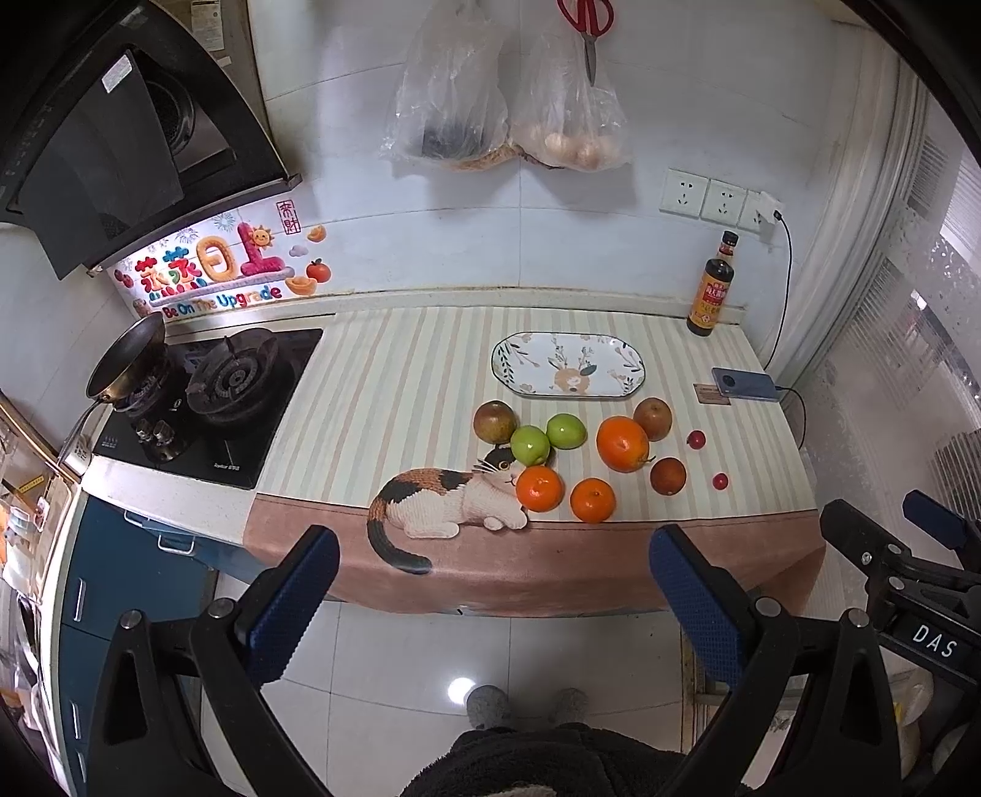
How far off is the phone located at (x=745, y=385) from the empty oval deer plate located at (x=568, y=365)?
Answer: 37.9 centimeters
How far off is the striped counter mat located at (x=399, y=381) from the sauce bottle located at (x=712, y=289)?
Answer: 64.5 centimeters
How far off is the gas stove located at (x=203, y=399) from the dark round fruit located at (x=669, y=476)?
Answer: 88.0 centimeters
